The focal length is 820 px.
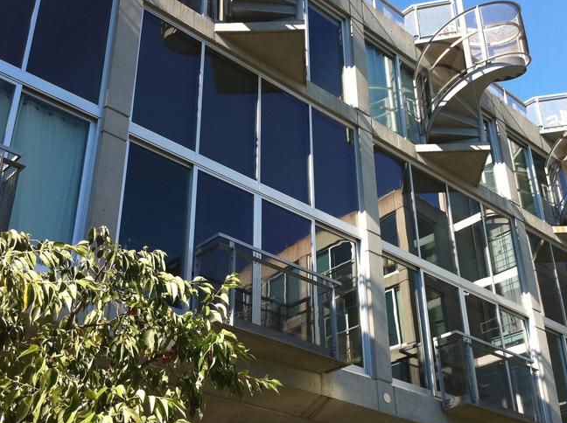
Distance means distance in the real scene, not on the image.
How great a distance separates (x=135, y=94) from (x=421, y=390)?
22.7 feet

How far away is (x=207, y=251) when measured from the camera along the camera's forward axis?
37.7ft

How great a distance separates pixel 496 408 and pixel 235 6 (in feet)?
27.3

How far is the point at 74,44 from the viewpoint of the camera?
11814 millimetres

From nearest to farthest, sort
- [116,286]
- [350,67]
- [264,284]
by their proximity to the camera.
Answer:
[116,286] < [264,284] < [350,67]

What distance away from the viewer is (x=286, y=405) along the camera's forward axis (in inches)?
468

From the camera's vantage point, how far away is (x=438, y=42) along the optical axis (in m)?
18.7

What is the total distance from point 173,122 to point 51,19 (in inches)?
91.2

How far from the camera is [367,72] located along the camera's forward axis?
17281 millimetres

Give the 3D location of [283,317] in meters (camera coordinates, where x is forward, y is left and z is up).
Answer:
(11.42, 0.01, -1.48)

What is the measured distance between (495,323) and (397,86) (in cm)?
561

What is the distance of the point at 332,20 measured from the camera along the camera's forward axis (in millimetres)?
17349

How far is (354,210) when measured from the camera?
1490cm

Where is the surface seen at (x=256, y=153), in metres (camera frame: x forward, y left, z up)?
(13.57, 0.44, 0.97)

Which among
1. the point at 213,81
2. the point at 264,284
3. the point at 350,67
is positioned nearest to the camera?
the point at 264,284

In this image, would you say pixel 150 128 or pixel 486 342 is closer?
pixel 150 128

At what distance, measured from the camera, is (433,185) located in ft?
56.8

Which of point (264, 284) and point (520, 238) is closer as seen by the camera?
point (264, 284)

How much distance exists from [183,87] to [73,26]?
6.57 feet

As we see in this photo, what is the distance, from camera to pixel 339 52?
55.8 ft

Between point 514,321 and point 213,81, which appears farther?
point 514,321

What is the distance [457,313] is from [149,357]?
1036cm

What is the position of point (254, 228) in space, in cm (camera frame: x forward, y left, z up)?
(1277, 46, -27)
